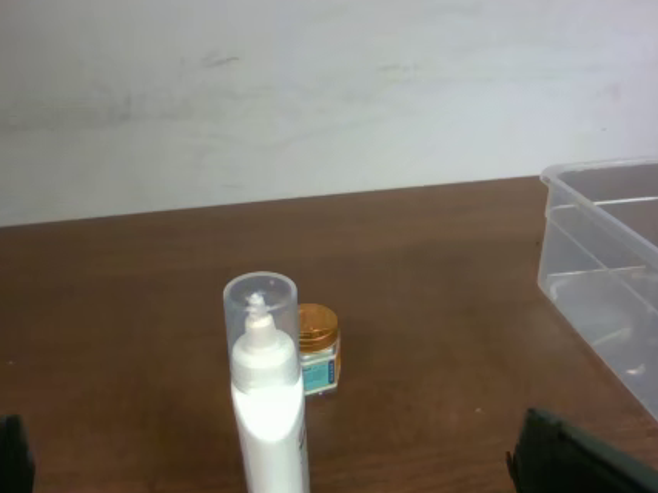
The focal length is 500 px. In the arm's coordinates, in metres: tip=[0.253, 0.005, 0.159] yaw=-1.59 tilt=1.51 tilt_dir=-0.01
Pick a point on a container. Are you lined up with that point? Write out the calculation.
Container: at (654, 261)
Where the gripper would land if it went straight down: below the picture
Gap right in the picture ≈ 0.203 m
Gap up in the picture ≈ 0.173 m
Picture right, in the arm's axes = (cos(yaw), sin(yaw)) = (cos(-1.59), sin(-1.59)) = (-0.019, -1.000)
Picture up, in the arm's axes = (-sin(yaw), cos(yaw)) = (1.000, -0.019)
Move = gap right × picture right + gap up × picture up = 0.203 × (-0.019, -1.000) + 0.173 × (1.000, -0.019) = (0.169, -0.206) m
Target = tip + move = (0.253, 0.005) + (0.169, -0.206) = (0.422, -0.201) m
Distance to move = √(0.169² + (-0.206)²) = 0.266 m
Lined up (within 0.02 m)? 0.266 ≥ 0.02, so no
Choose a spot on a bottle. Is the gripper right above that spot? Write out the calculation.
Bottle: at (261, 291)
Where the gripper would land if it went straight down: below the picture
Gap right in the picture ≈ -0.008 m
Gap up in the picture ≈ 0.096 m
Picture right, in the arm's axes = (cos(yaw), sin(yaw)) = (cos(-1.59), sin(-1.59)) = (-0.019, -1.000)
Picture up, in the arm's axes = (-sin(yaw), cos(yaw)) = (1.000, -0.019)
Move = gap right × picture right + gap up × picture up = -0.008 × (-0.019, -1.000) + 0.096 × (1.000, -0.019) = (0.096, 0.006) m
Target = tip + move = (0.253, 0.005) + (0.096, 0.006) = (0.349, 0.011) m
Distance to move = √(0.096² + 0.006²) = 0.096 m
Lined up (within 0.02 m)? 0.096 ≥ 0.02, so no
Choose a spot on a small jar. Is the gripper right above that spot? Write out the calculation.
Small jar: at (318, 319)
Where the gripper would land if it went straight down: below the picture
Gap right in the picture ≈ 0.016 m
Gap up in the picture ≈ 0.192 m
Picture right, in the arm's axes = (cos(yaw), sin(yaw)) = (cos(-1.59), sin(-1.59)) = (-0.019, -1.000)
Picture up, in the arm's axes = (-sin(yaw), cos(yaw)) = (1.000, -0.019)
Move = gap right × picture right + gap up × picture up = 0.016 × (-0.019, -1.000) + 0.192 × (1.000, -0.019) = (0.192, -0.020) m
Target = tip + move = (0.253, 0.005) + (0.192, -0.020) = (0.445, -0.015) m
Distance to move = √(0.192² + (-0.020)²) = 0.193 m
Lined up (within 0.02 m)? 0.193 ≥ 0.02, so no
